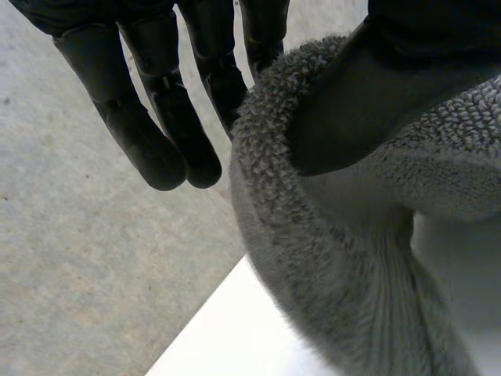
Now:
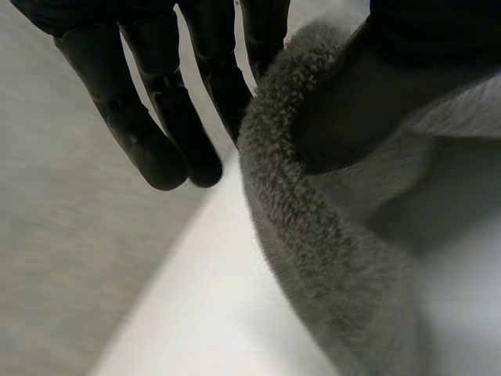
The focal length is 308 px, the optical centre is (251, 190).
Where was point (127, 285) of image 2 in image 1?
[148, 338]
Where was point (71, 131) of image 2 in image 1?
[117, 163]
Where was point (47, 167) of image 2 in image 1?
[87, 198]
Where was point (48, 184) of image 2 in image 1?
[85, 217]
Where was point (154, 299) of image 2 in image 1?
[174, 364]
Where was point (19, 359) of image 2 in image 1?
out of view
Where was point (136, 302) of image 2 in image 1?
[156, 359]
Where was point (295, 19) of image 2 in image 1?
hidden
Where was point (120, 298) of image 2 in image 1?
[139, 352]
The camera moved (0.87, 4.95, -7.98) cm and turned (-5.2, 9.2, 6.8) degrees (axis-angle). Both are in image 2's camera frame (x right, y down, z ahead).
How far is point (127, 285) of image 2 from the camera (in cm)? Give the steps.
Match in image 1: (148, 338)
Lens distortion: small
With the camera's turn undone = (148, 338) rotated by (5.2, -9.2, -6.8) degrees = (113, 327)
Parallax in y = 327 − 285 = 42 px
Pixels from centre = 327 − 190 = 137 px
Depth = (focal length × move down − pixels from centre × move ahead) ÷ parallax = (308 × 4.95 − 137 × (-7.98)) ÷ 42 = (1524.6 − (-1093.26)) ÷ 42 = 2617.86 ÷ 42 = 62.3 cm
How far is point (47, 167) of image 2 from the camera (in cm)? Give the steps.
Match in image 1: (87, 198)
Lens distortion: small
With the camera's turn undone = (87, 198) rotated by (5.2, -9.2, -6.8) degrees = (18, 194)
Parallax in x = 18 − 47 = -29 px
Pixels from centre = 18 − 251 = -233 px
Depth = (focal length × move right − pixels from centre × move ahead) ÷ parallax = (308 × 0.87 − (-233) × (-7.98)) ÷ (-29) = (267.96 − 1859.34) ÷ (-29) = -1591.38 ÷ (-29) = 54.9 cm
